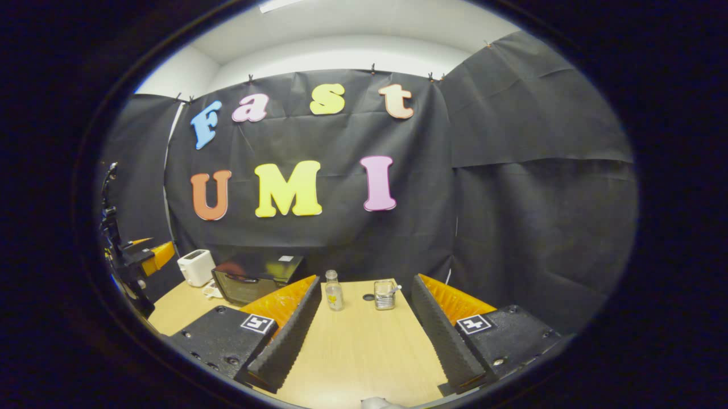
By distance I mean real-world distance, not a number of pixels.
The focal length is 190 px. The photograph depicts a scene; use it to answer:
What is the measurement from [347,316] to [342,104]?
1123mm

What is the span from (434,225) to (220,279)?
102.7 cm

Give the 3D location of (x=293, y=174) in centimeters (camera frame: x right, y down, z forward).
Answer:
(-35.2, -19.5, 83.7)

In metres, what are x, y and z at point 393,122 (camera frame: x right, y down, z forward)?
(0.159, -0.535, 0.874)

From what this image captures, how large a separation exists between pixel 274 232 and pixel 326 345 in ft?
2.115

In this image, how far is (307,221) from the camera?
0.853 m

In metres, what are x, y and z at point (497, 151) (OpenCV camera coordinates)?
(0.546, -0.270, 0.561)

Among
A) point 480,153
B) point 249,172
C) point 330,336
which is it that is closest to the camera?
point 330,336

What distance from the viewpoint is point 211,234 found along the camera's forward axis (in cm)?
70.1

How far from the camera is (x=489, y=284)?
1.989ft

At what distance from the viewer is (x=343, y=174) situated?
0.862 metres

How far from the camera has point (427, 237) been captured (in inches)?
35.86

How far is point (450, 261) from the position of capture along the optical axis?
935mm

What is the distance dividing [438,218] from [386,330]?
2.224 feet

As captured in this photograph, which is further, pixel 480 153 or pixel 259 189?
pixel 259 189

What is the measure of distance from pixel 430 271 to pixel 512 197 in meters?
0.635

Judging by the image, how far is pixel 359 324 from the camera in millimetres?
490

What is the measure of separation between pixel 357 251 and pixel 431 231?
408mm

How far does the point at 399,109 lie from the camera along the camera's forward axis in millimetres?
863

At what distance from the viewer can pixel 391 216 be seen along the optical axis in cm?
89.1

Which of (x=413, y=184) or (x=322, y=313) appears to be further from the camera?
(x=413, y=184)

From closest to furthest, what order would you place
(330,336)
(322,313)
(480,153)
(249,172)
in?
1. (330,336)
2. (322,313)
3. (480,153)
4. (249,172)
